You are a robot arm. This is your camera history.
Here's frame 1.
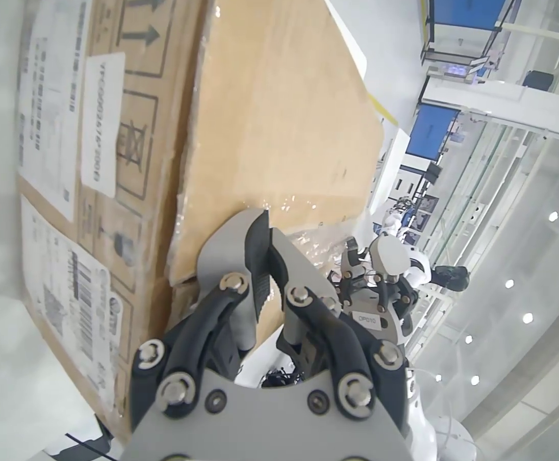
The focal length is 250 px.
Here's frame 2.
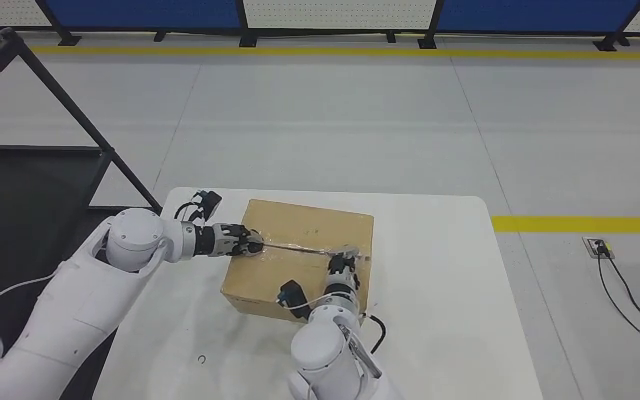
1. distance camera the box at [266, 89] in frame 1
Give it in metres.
Roughly 0.09 m
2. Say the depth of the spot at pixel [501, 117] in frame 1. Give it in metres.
Roughly 4.52 m
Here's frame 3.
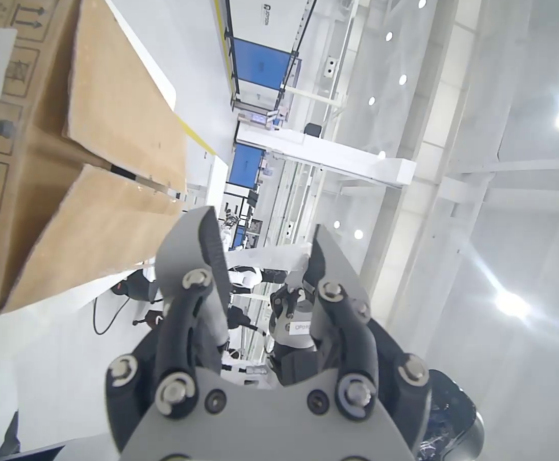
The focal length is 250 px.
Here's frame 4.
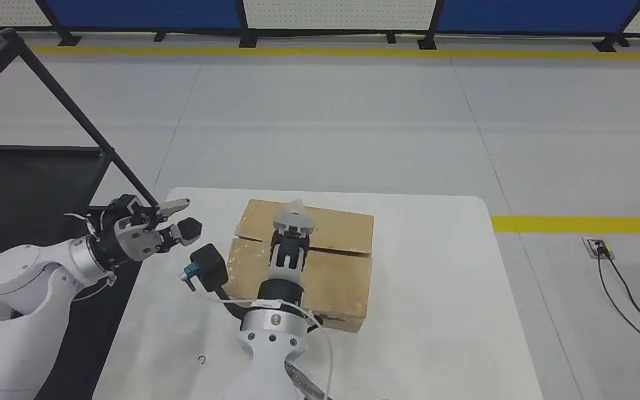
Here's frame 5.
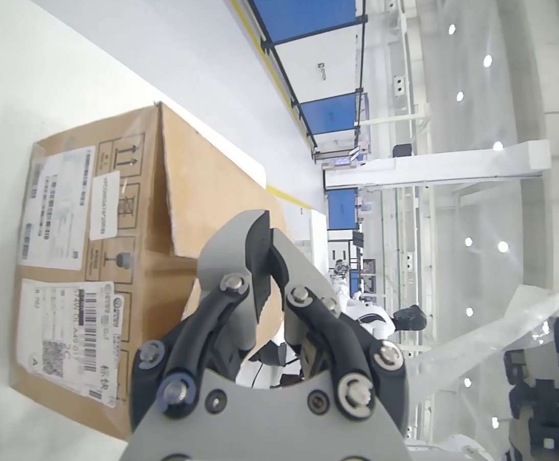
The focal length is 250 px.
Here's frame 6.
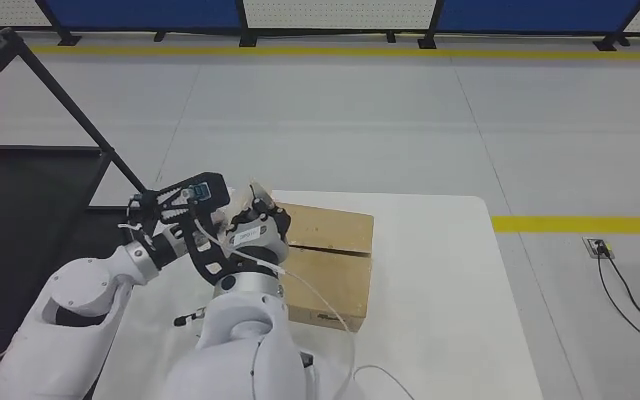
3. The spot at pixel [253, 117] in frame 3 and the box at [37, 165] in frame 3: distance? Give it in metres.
Roughly 6.57 m
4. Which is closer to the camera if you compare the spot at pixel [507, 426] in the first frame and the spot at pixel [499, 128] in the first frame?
The spot at pixel [507, 426] in the first frame
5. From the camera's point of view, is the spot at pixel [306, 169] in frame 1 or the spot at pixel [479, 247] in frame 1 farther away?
The spot at pixel [479, 247] in frame 1
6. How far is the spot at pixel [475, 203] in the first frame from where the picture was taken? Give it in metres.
Roughly 5.72 m
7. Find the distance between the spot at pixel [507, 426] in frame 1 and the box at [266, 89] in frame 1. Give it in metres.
Roughly 7.30 m
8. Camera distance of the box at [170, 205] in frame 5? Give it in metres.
Roughly 0.16 m
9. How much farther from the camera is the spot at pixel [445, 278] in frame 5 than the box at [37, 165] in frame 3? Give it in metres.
5.93 m
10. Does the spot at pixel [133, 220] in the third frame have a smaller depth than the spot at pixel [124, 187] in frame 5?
No
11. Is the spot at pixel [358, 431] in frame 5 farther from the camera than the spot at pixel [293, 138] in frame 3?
No
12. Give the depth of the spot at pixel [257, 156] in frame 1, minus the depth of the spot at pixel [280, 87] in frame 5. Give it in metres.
-3.25 m
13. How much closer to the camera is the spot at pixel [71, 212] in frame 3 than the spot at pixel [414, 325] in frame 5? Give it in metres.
1.76 m
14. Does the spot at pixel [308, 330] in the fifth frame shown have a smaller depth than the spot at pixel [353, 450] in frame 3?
No
